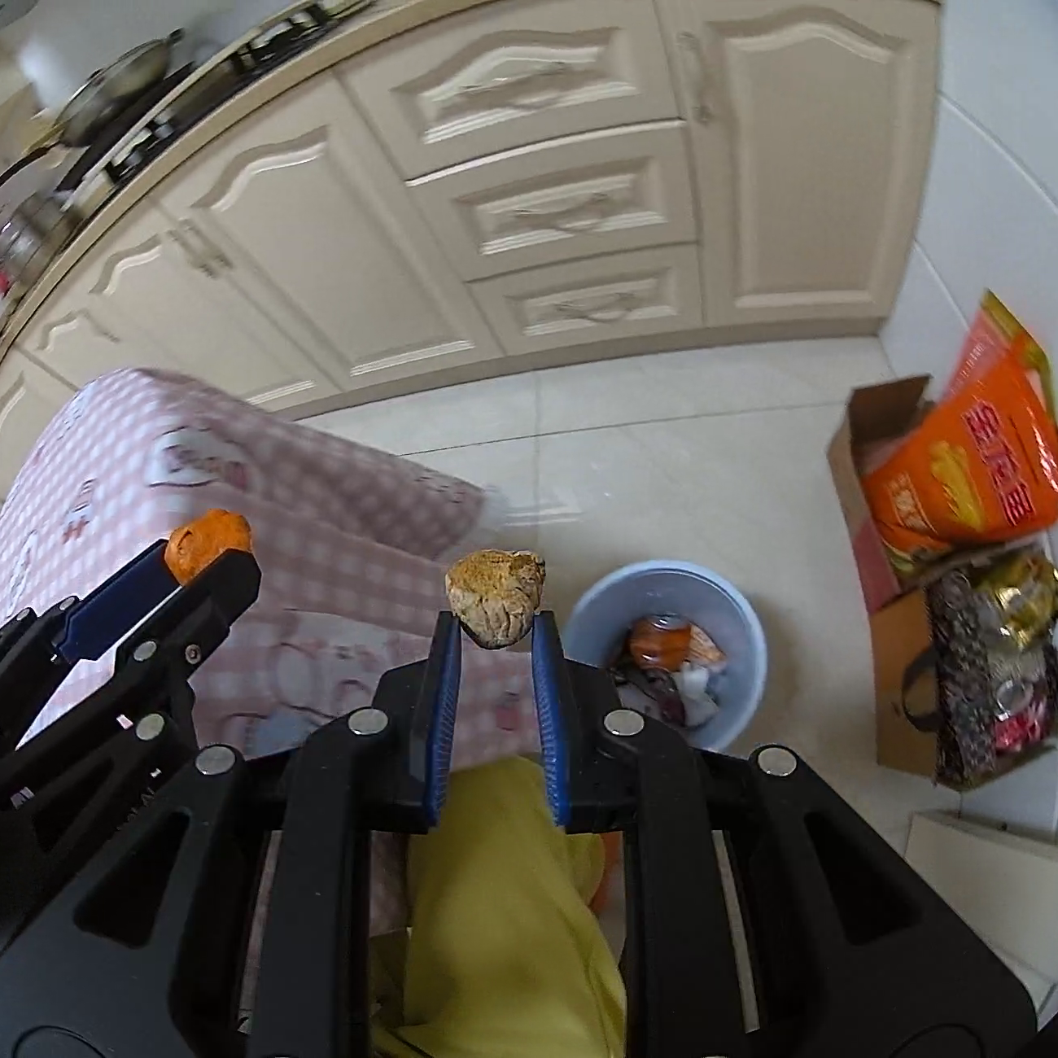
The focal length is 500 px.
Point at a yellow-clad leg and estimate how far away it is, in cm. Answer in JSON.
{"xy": [494, 912], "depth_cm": 27.6}
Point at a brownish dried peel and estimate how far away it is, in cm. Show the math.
Pixel: (496, 607)
Edge pixels: (495, 549), (495, 649)
Size in pixels = 649 - 549 = 100 px
True size ~ 2.6 cm
Depth = focal length * true size / size in pixels = 500 * 2.6 / 100 = 13.0 cm
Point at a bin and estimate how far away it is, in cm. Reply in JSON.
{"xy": [665, 652], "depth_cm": 68.9}
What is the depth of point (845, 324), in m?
0.790
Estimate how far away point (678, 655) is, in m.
0.689
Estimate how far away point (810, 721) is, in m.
0.628
